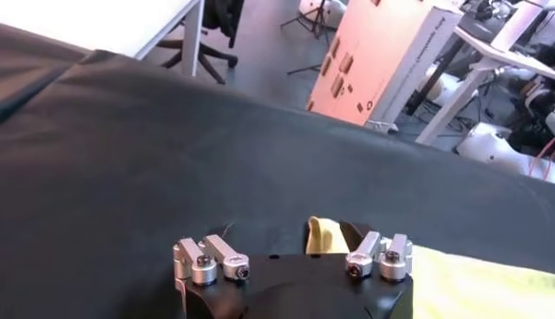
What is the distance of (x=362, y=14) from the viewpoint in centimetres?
127.7

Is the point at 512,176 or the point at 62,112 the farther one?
the point at 512,176

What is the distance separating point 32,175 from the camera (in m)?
0.210

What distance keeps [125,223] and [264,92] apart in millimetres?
1843

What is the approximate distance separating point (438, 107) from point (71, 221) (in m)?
2.947

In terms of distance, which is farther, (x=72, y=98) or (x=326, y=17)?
(x=326, y=17)

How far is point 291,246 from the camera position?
0.761ft

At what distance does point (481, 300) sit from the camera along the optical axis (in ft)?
0.790

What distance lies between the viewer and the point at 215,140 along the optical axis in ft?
0.955

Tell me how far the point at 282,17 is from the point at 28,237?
3.417 m

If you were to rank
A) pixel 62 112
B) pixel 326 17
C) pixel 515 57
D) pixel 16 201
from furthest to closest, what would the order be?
pixel 326 17 → pixel 515 57 → pixel 62 112 → pixel 16 201

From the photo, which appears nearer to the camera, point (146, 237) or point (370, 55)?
point (146, 237)

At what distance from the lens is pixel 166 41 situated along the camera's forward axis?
179.0cm

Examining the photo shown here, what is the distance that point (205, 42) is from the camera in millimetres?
2213

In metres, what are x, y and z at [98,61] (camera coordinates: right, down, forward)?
(-0.208, -0.115, 0.326)

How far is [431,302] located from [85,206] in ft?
0.912

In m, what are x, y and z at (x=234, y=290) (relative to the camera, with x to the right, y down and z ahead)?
(-0.022, 0.066, 0.143)

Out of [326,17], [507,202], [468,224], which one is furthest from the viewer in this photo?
[326,17]

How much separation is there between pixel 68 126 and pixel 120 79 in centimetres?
9.0

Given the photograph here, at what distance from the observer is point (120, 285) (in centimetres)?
17.7

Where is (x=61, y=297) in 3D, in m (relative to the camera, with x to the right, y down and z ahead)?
(-0.126, 0.080, 0.164)

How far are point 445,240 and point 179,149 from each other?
27.9cm

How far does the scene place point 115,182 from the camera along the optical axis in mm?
226
